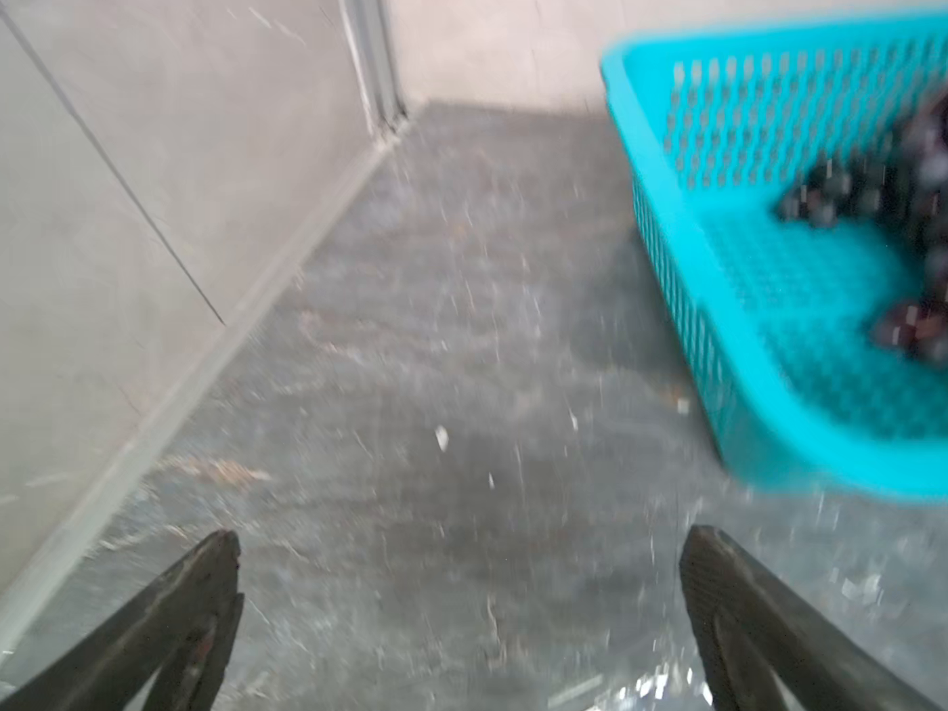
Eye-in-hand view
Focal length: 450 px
- Along the approach direction, how far is the teal basket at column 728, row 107 past the fingertips?
(A) 176 mm (B) 361 mm (C) 252 mm
- C
- For alignment with the teal basket, what lateral step should the arm take?
(A) 171 mm right (B) 171 mm left
- A
- For alignment with the teal basket, how much vertical motion in the tool frame does the gripper need?
(A) 64 mm up (B) 64 mm down
- A
